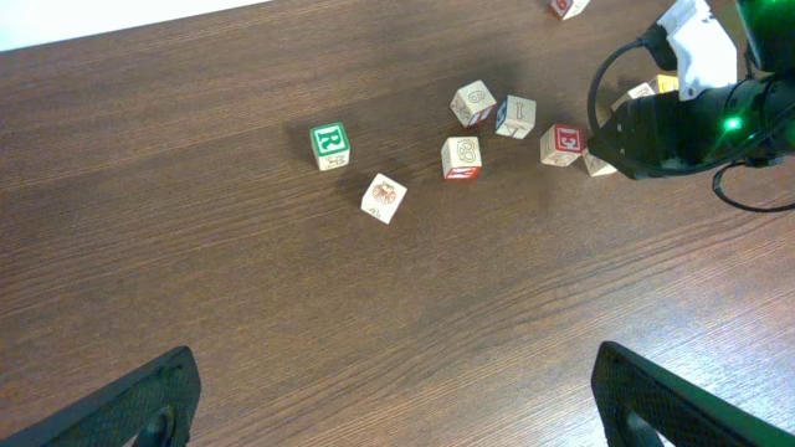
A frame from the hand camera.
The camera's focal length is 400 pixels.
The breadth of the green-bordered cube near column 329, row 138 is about 3cm.
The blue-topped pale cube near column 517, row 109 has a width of 4cm.
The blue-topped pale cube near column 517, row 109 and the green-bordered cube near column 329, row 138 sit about 19cm from each other.
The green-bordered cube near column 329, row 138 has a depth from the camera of 37cm.
